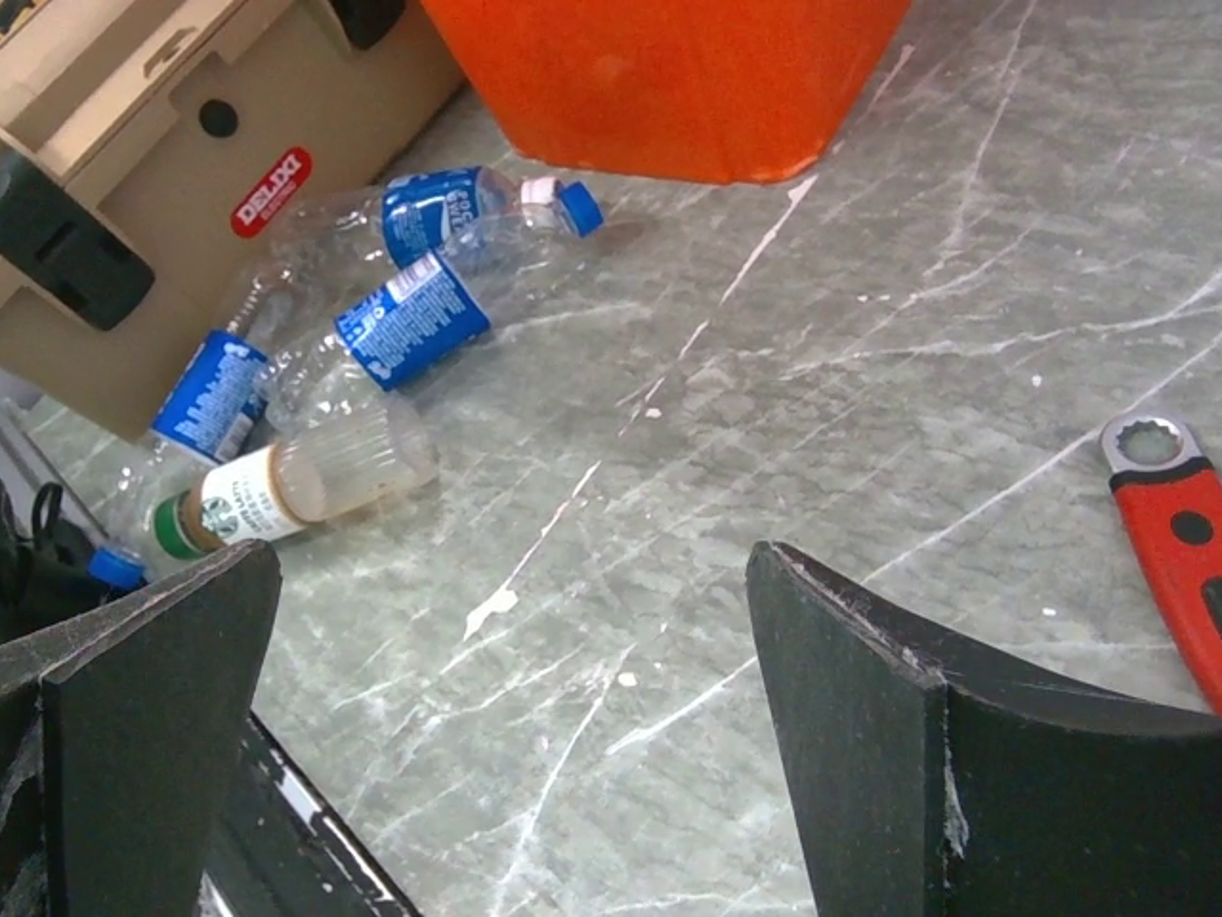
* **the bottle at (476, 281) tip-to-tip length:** 230mm
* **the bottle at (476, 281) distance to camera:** 531mm
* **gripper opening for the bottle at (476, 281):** 55mm
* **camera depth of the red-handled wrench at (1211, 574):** 290mm
